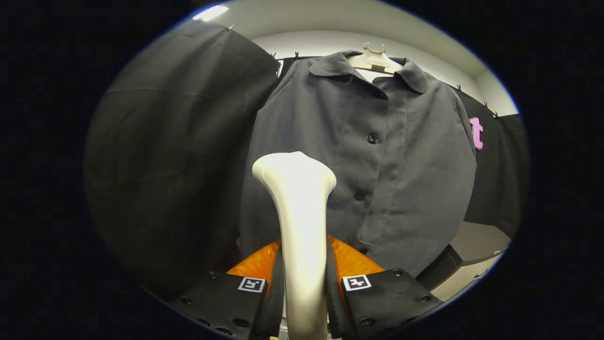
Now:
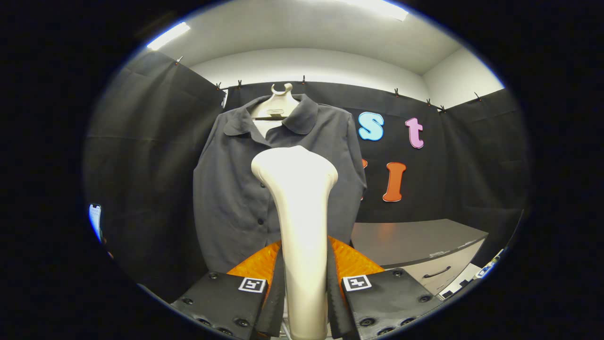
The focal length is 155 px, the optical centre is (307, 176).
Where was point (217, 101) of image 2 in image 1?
[271, 70]
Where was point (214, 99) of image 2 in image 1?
[269, 67]
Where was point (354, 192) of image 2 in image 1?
[470, 170]
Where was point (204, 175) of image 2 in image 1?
[274, 119]
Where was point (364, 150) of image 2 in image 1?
hidden
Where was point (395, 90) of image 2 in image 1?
[455, 86]
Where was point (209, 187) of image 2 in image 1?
[280, 137]
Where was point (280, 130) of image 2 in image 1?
[391, 81]
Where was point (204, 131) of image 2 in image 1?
[258, 97]
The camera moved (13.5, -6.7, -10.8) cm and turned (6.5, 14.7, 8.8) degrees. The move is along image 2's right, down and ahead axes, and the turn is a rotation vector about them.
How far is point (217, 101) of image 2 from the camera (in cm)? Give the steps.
Same point in image 1: (271, 70)
Lens distortion: too large to triangulate
Depth ≈ 111.1 cm
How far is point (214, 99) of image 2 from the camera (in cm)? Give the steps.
Same point in image 1: (269, 67)
Lens distortion: too large to triangulate
Depth ≈ 106.7 cm
